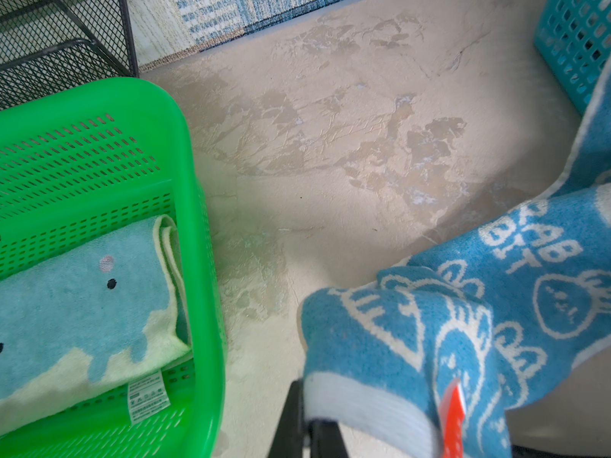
the spot at pixel (220,19) depth value	31 cm
more distant of the spot at pixel (606,431) / the pale aqua-and-cream towel seen at (55,309)	The pale aqua-and-cream towel seen at (55,309)
depth at the spot at pixel (96,328)	23 cm
the spot at pixel (513,62) distance from viewpoint	26 cm
the spot at pixel (355,218) depth value	24 cm
